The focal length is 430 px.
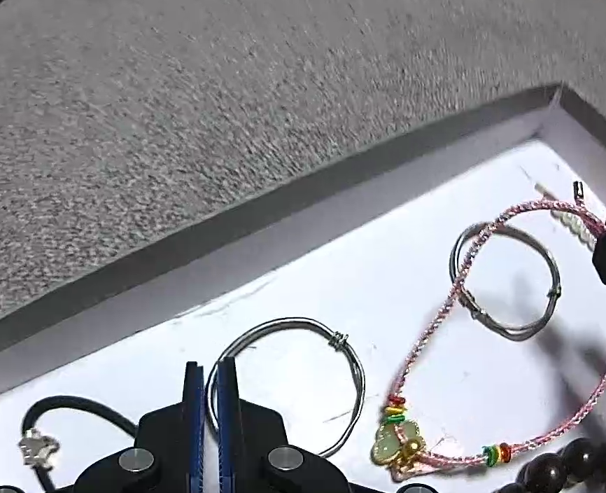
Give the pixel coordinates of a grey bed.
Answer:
[143, 122]

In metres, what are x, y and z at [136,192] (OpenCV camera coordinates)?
(-0.069, -0.023, 0.170)

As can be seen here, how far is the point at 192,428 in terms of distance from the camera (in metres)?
0.085

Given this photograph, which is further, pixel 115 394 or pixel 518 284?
pixel 518 284

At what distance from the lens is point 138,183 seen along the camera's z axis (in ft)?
0.567

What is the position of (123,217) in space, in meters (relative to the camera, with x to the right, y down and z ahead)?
(-0.071, -0.012, 0.162)

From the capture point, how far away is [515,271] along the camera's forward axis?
15.4 centimetres

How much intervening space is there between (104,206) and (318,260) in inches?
3.59

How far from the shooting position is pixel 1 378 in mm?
110

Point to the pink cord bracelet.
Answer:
[416, 360]

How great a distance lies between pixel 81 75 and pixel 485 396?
0.875 ft

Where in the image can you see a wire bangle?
[346,360]

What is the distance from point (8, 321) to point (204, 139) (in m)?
0.120

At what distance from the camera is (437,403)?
0.415ft

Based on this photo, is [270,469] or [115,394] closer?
[270,469]

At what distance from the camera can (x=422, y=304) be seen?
5.71 inches

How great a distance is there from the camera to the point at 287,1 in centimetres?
28.3

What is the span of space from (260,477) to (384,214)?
11.2 centimetres

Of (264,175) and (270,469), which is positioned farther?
(264,175)

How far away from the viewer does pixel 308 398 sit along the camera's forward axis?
0.126 meters
